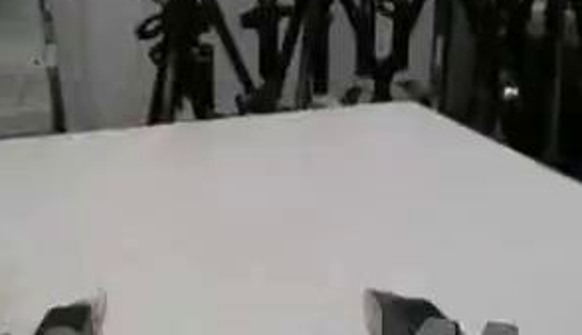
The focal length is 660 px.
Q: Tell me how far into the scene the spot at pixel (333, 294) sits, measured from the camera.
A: 40.3 centimetres.
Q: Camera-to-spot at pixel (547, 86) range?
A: 141.5 centimetres.
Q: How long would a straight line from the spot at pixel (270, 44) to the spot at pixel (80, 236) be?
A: 82.5 centimetres.
